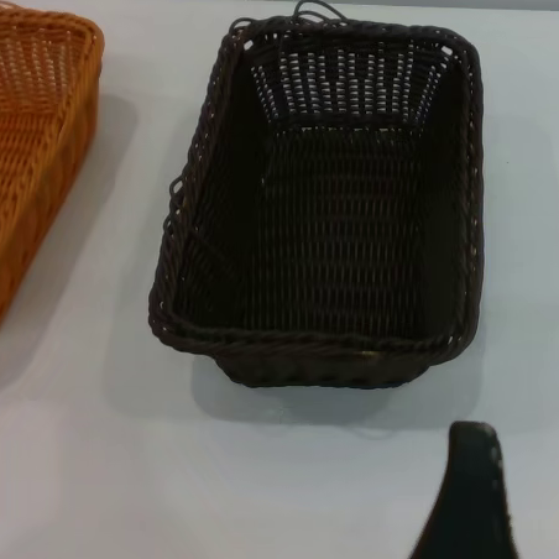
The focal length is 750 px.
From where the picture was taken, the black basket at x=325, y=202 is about 607 millimeters away.
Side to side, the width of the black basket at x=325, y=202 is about 207 millimeters.
